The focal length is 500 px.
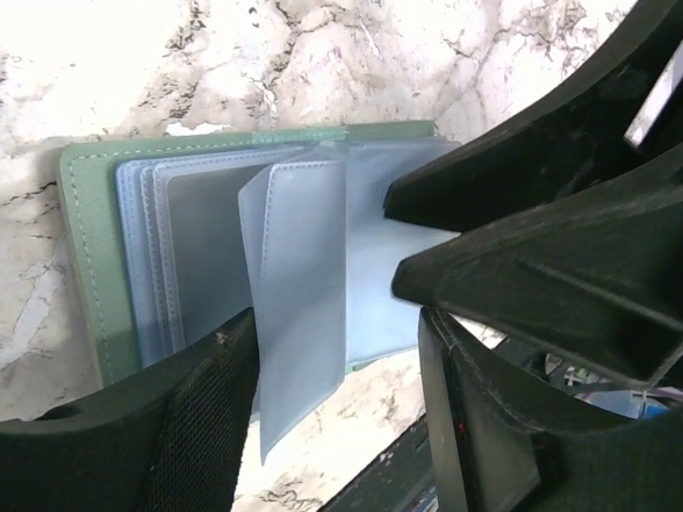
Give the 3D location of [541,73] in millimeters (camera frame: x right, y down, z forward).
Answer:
(128, -116, 313)

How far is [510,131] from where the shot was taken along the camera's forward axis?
17.4 centimetres

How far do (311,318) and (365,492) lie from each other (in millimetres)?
135

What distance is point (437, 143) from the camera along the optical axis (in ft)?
0.702

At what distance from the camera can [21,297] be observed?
0.128 m

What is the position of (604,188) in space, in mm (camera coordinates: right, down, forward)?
(69, -18, 128)

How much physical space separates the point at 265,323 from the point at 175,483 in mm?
74

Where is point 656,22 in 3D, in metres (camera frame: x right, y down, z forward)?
(0.101, -0.075, 0.155)

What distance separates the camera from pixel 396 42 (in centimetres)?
20.9

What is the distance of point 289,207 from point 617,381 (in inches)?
4.26

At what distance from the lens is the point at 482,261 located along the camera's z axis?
0.450 ft

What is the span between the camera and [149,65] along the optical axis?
0.455 feet

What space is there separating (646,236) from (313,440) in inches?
6.12

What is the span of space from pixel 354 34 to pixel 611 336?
0.140 m

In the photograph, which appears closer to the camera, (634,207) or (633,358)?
(634,207)

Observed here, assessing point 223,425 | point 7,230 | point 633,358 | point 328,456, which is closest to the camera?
point 223,425

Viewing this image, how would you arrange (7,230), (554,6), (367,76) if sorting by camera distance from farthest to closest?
1. (554,6)
2. (367,76)
3. (7,230)

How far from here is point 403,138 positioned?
0.700 ft

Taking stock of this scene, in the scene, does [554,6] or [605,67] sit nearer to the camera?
[605,67]

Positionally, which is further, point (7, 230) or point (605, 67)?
point (605, 67)

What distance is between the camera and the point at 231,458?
0.360 feet

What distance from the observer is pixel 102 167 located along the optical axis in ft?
0.438
